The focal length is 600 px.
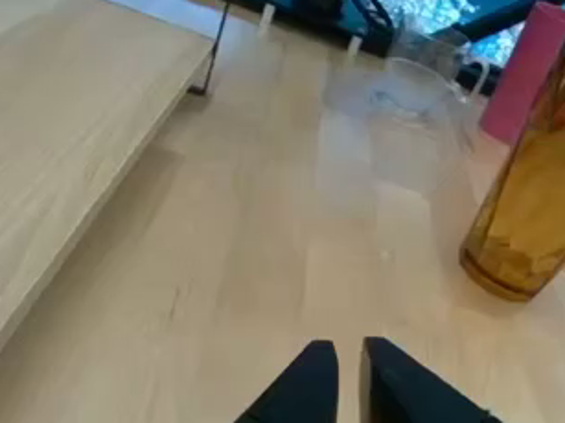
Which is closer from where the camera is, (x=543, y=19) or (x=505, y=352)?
(x=505, y=352)

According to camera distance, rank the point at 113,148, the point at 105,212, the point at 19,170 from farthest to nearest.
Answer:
the point at 105,212 → the point at 113,148 → the point at 19,170

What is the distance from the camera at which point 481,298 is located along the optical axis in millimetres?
393

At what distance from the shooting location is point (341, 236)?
0.400 m

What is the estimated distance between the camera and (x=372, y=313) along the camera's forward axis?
34.5 cm

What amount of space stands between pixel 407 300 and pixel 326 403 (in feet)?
0.983

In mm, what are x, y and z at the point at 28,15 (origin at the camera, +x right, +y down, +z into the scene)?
(-171, -131, 414)

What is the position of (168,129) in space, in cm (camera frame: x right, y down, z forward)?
(-8.3, -5.9, 44.1)

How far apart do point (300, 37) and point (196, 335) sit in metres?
0.500

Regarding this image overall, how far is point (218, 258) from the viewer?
343mm

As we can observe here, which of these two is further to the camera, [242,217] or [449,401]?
[242,217]

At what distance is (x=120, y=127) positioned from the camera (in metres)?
0.331

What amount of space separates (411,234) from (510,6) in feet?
1.417

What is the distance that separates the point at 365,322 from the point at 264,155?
6.70 inches

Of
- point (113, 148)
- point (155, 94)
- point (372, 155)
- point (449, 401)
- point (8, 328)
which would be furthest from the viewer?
point (372, 155)

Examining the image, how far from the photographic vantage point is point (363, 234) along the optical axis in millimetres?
411

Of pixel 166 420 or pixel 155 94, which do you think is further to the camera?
pixel 155 94

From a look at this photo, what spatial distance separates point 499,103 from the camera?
2.129ft

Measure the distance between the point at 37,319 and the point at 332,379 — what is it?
0.724ft

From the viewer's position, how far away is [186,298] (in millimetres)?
308

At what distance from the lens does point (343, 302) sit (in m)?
0.345

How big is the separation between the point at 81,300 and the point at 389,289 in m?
0.184

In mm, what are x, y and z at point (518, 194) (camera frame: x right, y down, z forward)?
(150, -11, 377)
